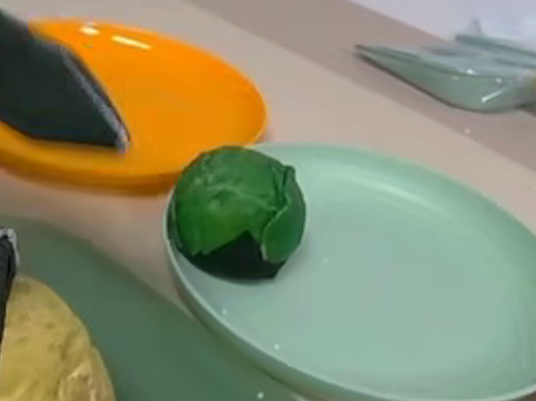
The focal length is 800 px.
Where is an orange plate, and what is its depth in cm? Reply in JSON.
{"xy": [185, 104], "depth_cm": 50.8}
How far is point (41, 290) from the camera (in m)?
0.206
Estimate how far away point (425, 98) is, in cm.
60.6
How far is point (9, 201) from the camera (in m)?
0.386
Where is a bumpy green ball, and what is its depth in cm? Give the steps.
Location: (237, 215)
Edge pixels: (168, 213), (304, 213)
Span in pixels = 304 − 168 = 136 px
True span ≈ 6.1 cm
Distance = focal length × true span ÷ span in pixels = 800 × 6.1 ÷ 136 = 35.9 cm
